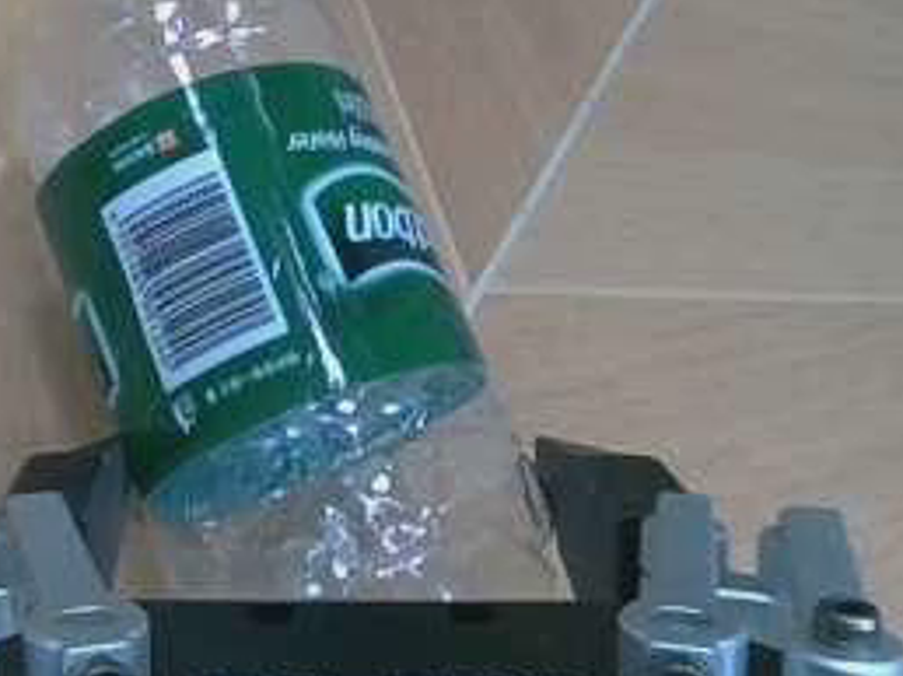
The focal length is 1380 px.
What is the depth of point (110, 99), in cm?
21.1
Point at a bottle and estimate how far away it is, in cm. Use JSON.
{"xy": [306, 411], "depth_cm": 18.7}
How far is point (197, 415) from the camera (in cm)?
19.1
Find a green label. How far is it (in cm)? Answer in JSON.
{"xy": [236, 229], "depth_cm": 19.8}
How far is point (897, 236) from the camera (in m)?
0.399
